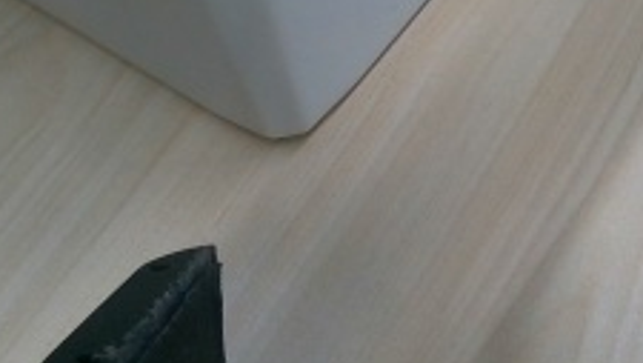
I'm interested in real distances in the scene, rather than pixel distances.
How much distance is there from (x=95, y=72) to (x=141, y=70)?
1.9cm

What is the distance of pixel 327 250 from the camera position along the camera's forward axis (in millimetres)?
167

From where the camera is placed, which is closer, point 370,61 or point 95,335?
point 95,335

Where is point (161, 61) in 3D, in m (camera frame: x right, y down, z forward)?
(-0.043, -0.033, 0.181)

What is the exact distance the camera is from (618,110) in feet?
0.569

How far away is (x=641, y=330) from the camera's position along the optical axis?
0.474ft

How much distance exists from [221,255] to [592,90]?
11.7cm

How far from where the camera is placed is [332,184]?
17.6 cm

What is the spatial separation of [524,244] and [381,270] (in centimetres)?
3.9

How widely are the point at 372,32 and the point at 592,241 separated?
0.274ft

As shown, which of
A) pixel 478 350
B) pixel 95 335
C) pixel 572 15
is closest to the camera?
pixel 95 335

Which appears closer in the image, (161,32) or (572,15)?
(161,32)

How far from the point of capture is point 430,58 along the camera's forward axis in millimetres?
191

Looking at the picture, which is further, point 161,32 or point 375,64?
point 375,64

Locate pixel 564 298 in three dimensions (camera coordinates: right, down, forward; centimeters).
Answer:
(6.2, 3.0, 15.1)

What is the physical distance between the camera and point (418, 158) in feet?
0.577

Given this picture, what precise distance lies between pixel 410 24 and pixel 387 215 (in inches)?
2.59

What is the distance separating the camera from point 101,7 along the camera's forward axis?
0.578ft

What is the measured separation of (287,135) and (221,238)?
0.034m

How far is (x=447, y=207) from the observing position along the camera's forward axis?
0.549 ft

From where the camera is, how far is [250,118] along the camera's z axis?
0.176 meters

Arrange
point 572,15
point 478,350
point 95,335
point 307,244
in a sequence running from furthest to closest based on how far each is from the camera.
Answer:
point 572,15 > point 307,244 > point 478,350 > point 95,335

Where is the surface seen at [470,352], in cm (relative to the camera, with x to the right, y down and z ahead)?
(3.7, 4.3, 14.8)
